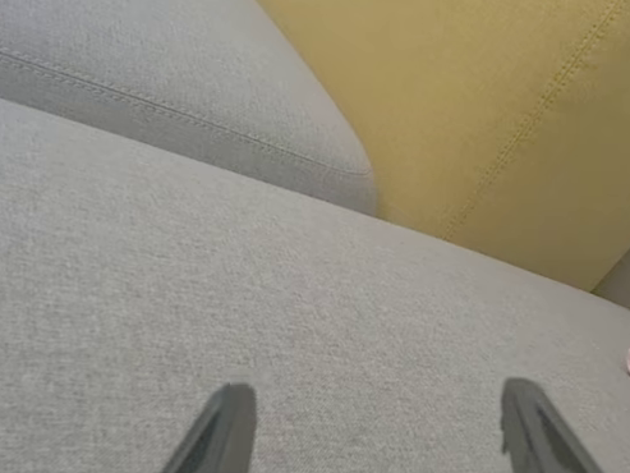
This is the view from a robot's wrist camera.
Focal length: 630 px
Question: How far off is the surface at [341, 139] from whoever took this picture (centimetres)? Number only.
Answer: 65.5

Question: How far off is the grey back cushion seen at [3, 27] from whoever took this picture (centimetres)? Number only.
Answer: 46.1

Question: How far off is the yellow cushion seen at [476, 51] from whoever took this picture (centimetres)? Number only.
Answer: 65.0

